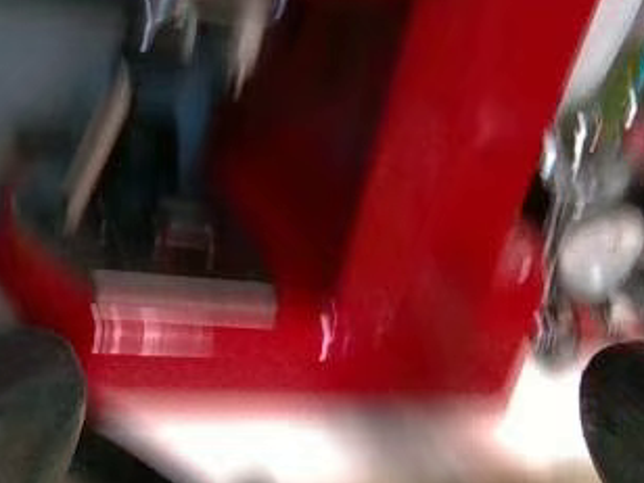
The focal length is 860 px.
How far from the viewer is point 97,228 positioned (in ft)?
1.286

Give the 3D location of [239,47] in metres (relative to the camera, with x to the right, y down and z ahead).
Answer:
(-0.036, -0.083, 0.370)

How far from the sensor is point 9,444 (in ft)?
0.248

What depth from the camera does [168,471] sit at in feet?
0.870

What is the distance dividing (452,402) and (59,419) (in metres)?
0.332

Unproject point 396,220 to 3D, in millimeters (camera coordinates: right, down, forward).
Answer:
(30, -8, 352)

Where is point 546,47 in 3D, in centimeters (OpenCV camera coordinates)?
(8.5, -7.4, 33.4)

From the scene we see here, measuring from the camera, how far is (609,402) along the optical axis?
0.097 m

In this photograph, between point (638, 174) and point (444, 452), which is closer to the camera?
point (444, 452)

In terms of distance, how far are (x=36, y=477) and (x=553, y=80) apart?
29.8cm

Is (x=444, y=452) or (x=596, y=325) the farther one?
(x=596, y=325)

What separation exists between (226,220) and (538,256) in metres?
0.152

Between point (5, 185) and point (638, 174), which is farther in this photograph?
point (638, 174)

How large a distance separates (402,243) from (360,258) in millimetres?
19

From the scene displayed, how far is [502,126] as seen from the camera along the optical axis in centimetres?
34.7

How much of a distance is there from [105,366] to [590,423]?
0.250 m

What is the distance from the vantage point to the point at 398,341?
37.8cm

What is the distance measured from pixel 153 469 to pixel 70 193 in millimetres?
116

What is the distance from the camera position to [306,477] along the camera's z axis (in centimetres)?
33.1

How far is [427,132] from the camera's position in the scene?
1.105ft

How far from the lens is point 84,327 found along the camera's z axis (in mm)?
324
